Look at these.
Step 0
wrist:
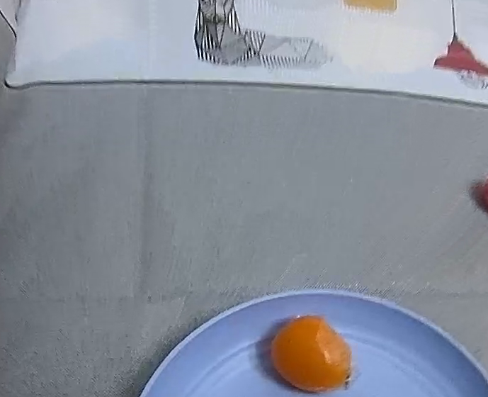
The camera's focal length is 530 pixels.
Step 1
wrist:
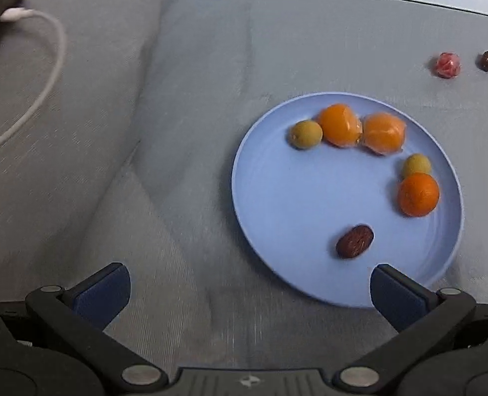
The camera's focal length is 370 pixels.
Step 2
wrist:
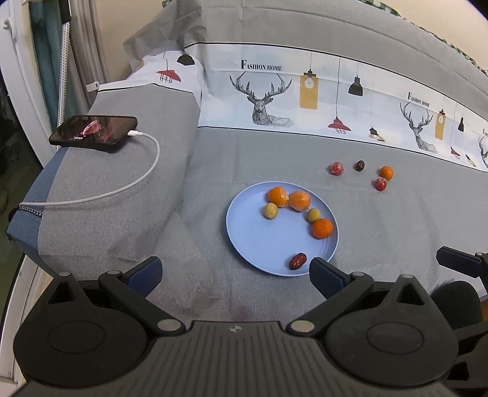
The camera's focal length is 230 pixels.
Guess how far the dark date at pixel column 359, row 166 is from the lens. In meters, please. About 0.513m.
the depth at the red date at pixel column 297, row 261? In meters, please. Estimated at 0.340m.
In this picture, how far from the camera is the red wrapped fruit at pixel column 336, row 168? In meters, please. Roughly 0.497m.
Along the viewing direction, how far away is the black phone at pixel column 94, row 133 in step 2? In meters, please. 0.290m, roughly.
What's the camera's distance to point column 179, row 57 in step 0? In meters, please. Maybe 0.455m.
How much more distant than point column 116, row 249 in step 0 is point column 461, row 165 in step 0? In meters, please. Estimated 0.100m.
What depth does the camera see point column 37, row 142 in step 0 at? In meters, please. The camera is 0.361m from point column 37, row 142 in step 0.
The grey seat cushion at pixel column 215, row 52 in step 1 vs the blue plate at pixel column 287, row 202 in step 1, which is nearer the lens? It looks like the blue plate is nearer.
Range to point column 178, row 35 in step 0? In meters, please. Roughly 0.476m.
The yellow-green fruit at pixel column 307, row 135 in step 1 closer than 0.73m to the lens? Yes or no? Yes.
